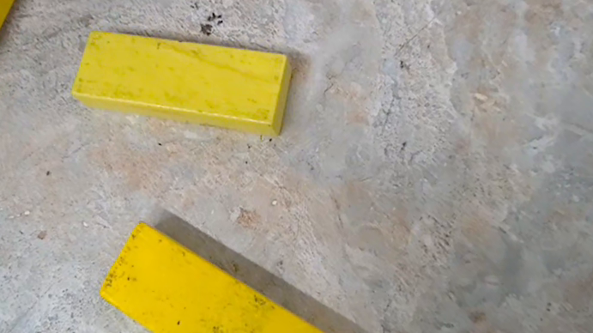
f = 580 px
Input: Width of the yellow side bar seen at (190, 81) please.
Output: Roughly 1.2 inches
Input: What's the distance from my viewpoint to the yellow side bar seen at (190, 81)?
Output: Roughly 9.6 inches
